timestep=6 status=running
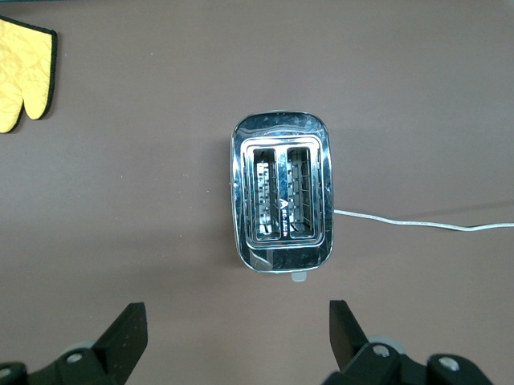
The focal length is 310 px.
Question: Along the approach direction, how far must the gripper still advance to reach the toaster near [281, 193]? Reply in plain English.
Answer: Still 31.2 centimeters.

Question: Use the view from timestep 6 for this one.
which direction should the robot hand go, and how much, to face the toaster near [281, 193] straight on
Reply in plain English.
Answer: 4.8 centimeters to the right and 2.4 centimeters up in the gripper frame.

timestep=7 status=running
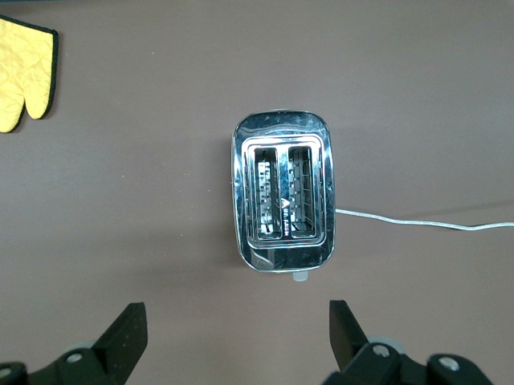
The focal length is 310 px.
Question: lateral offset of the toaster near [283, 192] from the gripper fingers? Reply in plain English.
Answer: Roughly 5.1 centimeters to the right for the toaster near [283, 192].

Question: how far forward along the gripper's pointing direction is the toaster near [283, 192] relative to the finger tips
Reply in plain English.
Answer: Looks like 31.2 centimeters.

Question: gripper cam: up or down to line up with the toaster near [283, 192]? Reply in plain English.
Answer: Head up to aim at the toaster near [283, 192].

